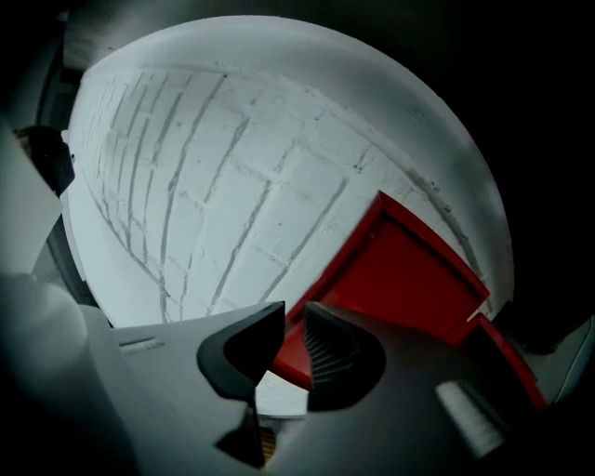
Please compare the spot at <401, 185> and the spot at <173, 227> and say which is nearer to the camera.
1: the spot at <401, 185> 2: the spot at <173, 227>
1
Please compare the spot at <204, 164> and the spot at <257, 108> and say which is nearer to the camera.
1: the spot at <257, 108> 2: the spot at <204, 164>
1
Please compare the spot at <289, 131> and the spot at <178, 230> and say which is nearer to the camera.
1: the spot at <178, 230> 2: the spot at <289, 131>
2
